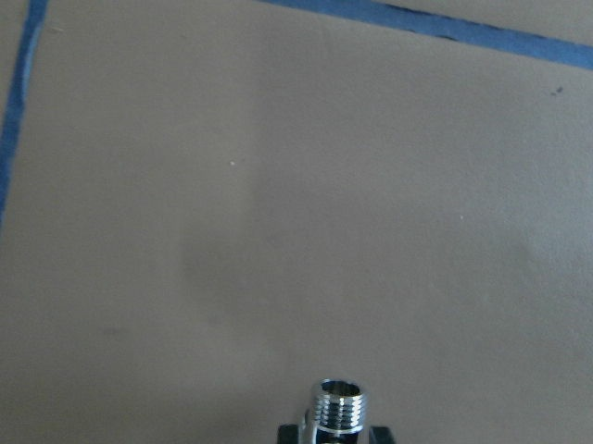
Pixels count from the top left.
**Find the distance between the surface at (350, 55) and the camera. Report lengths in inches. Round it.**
Close to 8 inches.

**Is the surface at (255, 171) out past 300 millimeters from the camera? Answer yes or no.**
No.

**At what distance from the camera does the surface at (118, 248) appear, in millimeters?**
The depth is 201 millimeters.

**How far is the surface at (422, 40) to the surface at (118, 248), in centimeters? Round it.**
Straight line: 17 centimeters.

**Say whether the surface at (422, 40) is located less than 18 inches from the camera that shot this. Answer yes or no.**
Yes.

